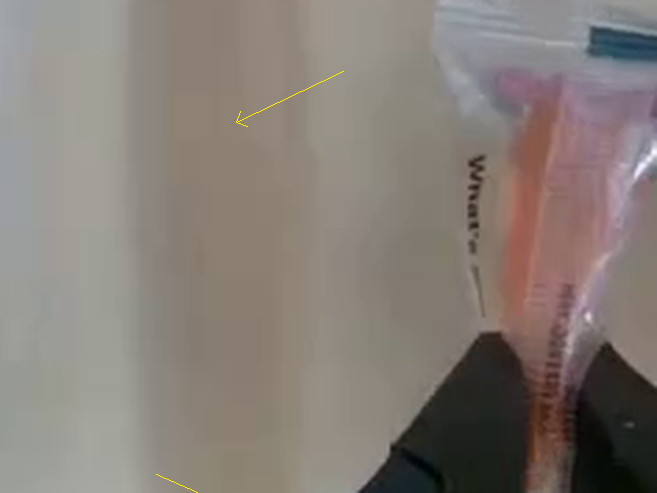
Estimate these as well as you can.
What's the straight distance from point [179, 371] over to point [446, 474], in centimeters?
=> Measured point to point, point [179, 371] and point [446, 474] are 9.4 cm apart.
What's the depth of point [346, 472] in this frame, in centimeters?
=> The depth of point [346, 472] is 14.4 cm.
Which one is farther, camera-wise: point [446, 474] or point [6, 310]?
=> Between point [446, 474] and point [6, 310], the object deeper in the scene is point [6, 310].
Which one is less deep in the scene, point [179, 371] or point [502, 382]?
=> For point [179, 371] versus point [502, 382], closer to the camera is point [502, 382].
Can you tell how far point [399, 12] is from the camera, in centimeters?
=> The distance from the camera to point [399, 12] comes out to 14.1 cm.
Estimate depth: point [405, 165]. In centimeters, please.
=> Point [405, 165] is at a depth of 14.0 cm.
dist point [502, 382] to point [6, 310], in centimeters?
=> Straight-line distance, point [502, 382] to point [6, 310]: 11.3 cm.
